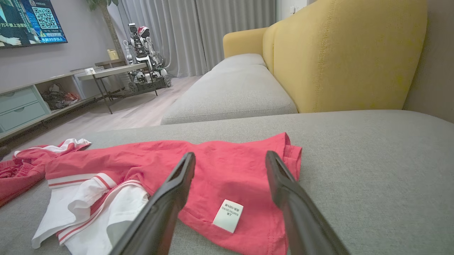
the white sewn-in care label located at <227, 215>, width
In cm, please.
Approximately 2.5cm
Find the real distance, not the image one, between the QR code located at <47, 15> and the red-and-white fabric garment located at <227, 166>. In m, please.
Approximately 3.284m
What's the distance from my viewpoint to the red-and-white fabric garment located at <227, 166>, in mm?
Approximately 247mm
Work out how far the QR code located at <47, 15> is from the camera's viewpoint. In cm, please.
Approximately 201.6cm
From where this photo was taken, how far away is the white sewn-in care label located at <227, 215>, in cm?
Approximately 20.0cm
